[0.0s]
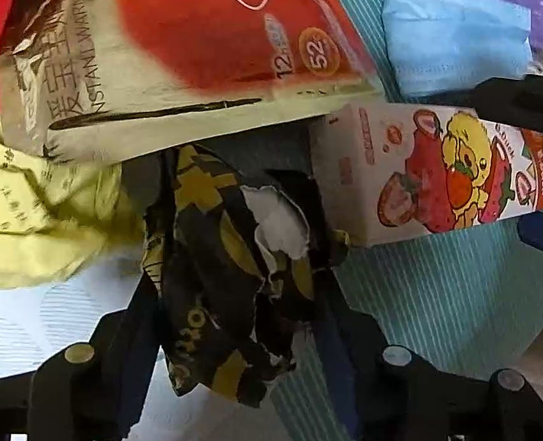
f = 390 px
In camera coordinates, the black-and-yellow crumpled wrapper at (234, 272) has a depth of 99 millimetres.
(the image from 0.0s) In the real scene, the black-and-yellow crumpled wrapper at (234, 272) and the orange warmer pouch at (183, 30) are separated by 79 millimetres, point to point.
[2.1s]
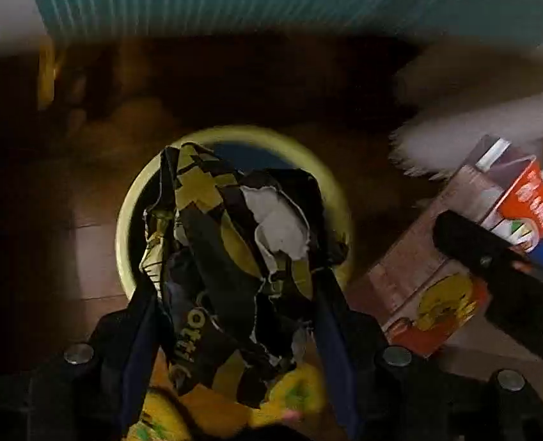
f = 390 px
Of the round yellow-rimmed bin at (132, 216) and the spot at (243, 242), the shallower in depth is the spot at (243, 242).
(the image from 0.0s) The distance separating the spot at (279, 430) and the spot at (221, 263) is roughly 108 millimetres.
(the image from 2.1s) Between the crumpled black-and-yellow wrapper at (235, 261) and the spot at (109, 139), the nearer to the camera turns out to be the crumpled black-and-yellow wrapper at (235, 261).
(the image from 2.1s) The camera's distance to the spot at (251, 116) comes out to 626 millimetres.
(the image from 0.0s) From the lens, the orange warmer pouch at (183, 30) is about 115 millimetres away.
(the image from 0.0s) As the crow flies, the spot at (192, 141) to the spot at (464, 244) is 162 millimetres.
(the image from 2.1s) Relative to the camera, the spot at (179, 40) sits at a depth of 597 millimetres.
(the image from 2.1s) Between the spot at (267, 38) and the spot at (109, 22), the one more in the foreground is the spot at (109, 22).
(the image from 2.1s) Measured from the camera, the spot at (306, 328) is 106 millimetres away.
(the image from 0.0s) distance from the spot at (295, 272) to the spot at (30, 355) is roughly 110 millimetres
